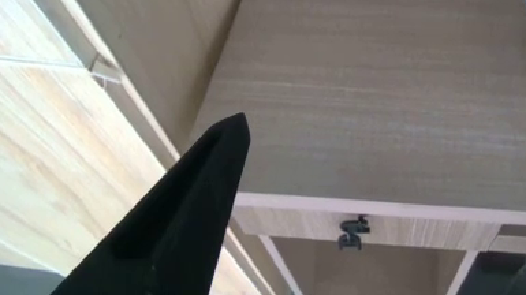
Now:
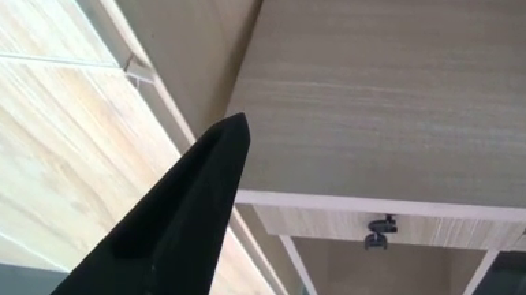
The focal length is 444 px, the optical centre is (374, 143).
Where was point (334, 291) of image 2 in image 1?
[320, 291]
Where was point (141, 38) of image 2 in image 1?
[107, 39]
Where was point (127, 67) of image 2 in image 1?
[92, 67]
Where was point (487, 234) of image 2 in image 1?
[461, 234]
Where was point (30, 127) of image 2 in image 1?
[3, 127]
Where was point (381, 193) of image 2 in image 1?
[353, 193]
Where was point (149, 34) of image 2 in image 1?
[115, 34]
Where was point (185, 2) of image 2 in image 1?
[155, 2]
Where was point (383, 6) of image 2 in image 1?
[360, 6]
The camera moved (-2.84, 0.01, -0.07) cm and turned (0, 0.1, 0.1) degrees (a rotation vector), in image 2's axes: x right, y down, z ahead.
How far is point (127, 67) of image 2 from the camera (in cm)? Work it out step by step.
In image 1: (92, 67)
Lens distortion: small
With the camera's turn undone = (92, 67) rotated by (0, -0.1, -0.1) degrees = (91, 67)
Shift in x = 91 - 127 = -36 px
Pixels from centre = 91 - 374 = -283 px
Depth = (focal length * move right - pixels from centre * move ahead) / shift = (444 * (-2.84) - (-283) * (-0.07)) / (-36) = (-1260.96 - 19.81) / (-36) = -1280.77 / (-36) = 35.6 cm
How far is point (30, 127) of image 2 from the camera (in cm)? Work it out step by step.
In image 1: (3, 127)
Lens distortion: too large to triangulate
Estimated depth: about 43.8 cm
